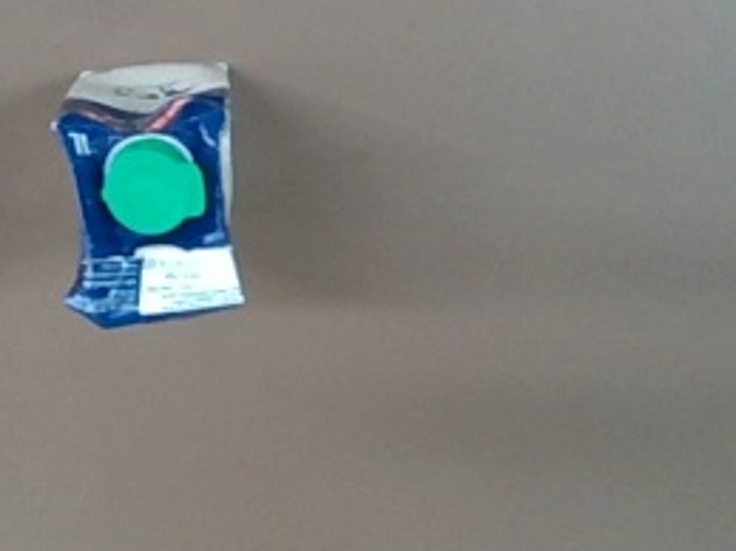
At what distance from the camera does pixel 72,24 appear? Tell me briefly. Somewhere near 0.532 metres.
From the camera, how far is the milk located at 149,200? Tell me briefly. The depth is 0.367 metres.
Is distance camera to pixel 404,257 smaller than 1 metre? Yep.
